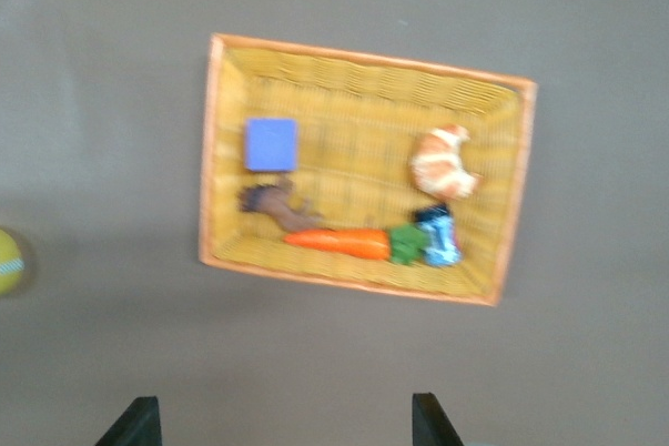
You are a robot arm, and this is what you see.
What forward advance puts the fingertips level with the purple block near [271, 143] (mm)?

384 mm

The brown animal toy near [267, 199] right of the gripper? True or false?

False

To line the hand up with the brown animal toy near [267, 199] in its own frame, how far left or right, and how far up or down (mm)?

Left by 51 mm, up by 72 mm

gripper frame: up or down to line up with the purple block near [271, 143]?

Up

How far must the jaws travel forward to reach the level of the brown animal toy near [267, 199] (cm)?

42.7 cm

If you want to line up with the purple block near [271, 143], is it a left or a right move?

Left

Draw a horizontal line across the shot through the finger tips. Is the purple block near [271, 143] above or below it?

Above

